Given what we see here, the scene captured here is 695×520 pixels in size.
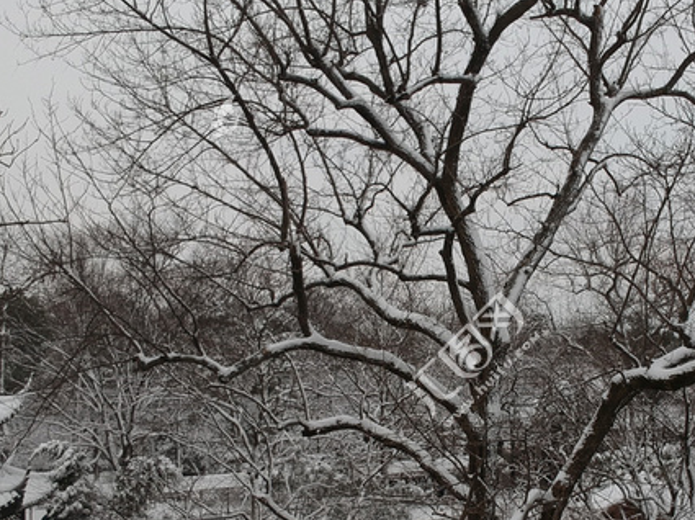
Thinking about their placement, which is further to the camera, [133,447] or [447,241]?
[133,447]

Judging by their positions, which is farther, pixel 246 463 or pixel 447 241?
pixel 246 463

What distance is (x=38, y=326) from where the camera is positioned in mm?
18832

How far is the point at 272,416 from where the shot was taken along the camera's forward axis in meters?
10.5

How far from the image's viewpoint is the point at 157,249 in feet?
22.7

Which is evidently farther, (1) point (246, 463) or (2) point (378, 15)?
(1) point (246, 463)

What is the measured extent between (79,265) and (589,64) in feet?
15.3

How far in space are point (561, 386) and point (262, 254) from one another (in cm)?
452

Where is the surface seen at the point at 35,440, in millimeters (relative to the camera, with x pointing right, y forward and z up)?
(-11823, 35334, -7028)

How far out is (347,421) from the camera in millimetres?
7526

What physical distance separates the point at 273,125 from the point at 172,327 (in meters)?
5.34

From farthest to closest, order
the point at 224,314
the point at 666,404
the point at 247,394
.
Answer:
the point at 666,404, the point at 224,314, the point at 247,394

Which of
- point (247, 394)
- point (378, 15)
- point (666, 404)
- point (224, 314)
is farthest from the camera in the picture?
point (666, 404)

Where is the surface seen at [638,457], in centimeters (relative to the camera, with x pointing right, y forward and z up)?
(369, 1067, -249)

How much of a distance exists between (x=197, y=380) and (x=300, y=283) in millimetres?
5471

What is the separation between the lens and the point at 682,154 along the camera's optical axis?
7.19 meters

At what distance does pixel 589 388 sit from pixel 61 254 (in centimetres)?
660

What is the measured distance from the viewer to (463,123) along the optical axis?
7.46m

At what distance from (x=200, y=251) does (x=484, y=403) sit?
4069mm

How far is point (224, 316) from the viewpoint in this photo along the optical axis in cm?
1012

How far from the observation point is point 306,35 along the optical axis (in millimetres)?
7185

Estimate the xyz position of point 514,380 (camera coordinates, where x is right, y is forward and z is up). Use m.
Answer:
(1.63, 8.45, -1.17)

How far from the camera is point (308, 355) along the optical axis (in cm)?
1662
